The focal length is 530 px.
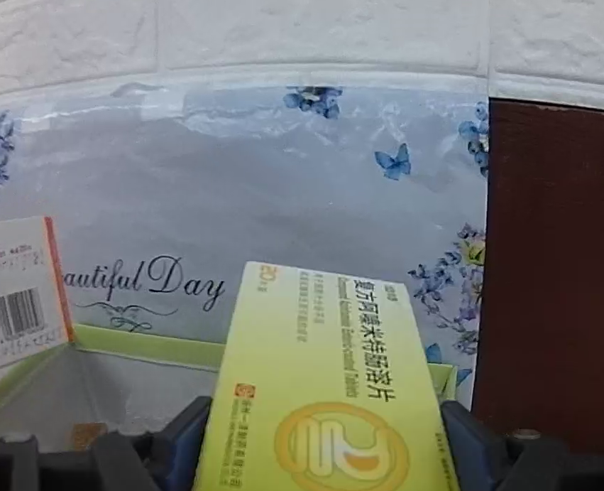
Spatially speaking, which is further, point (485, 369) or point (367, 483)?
point (485, 369)

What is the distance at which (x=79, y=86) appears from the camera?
0.342 m

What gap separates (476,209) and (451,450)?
0.184 metres

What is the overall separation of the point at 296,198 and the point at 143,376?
0.570ft

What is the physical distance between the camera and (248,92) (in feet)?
0.957

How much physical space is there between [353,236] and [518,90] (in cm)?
12.5

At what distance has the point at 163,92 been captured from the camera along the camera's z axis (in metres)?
0.309

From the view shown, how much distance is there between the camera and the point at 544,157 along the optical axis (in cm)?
25.3

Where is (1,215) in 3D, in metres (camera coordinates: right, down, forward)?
(-0.235, -0.027, 0.366)

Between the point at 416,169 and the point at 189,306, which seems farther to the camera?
the point at 189,306

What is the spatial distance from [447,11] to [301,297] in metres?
0.195

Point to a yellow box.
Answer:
[324,409]

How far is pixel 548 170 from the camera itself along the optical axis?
0.255 meters

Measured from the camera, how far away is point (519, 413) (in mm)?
301

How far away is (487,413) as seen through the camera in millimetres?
307

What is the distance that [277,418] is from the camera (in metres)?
0.116

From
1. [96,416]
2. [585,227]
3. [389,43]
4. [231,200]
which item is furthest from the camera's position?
[96,416]

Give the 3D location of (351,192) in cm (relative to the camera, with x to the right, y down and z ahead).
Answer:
(2.7, -2.9, 28.7)
